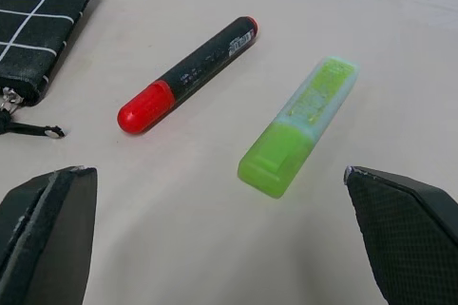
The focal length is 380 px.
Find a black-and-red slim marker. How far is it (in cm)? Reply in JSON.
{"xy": [209, 59], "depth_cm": 21.9}
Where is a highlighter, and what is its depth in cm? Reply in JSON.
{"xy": [278, 153], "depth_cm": 17.4}
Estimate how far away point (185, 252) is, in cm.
15.6
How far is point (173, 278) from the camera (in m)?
0.148
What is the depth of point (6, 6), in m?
0.262
